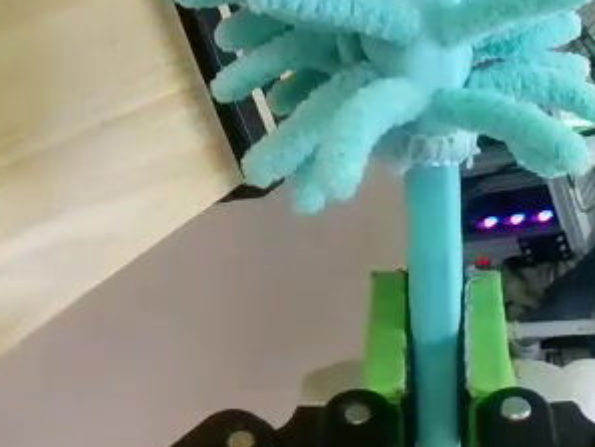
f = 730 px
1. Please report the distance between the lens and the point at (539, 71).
11.4 centimeters.
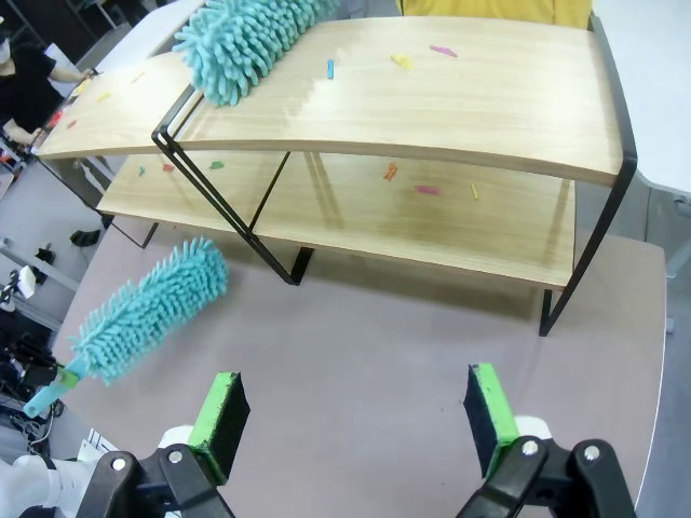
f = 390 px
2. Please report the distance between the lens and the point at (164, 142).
35.4 centimeters.
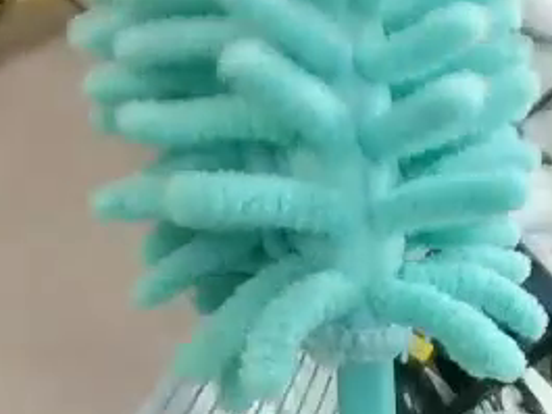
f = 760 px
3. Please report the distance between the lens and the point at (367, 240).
10.9 centimeters.
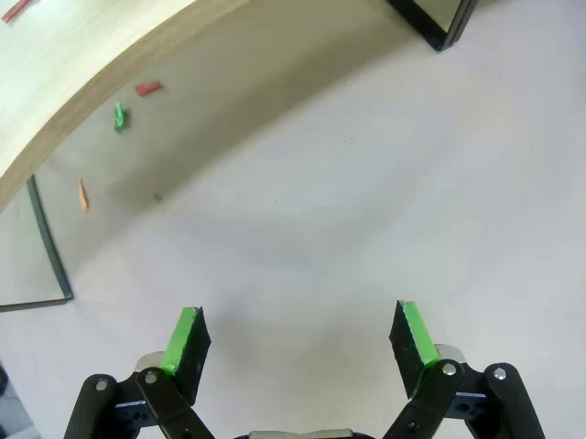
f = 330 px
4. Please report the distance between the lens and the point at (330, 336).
23.1 centimeters.
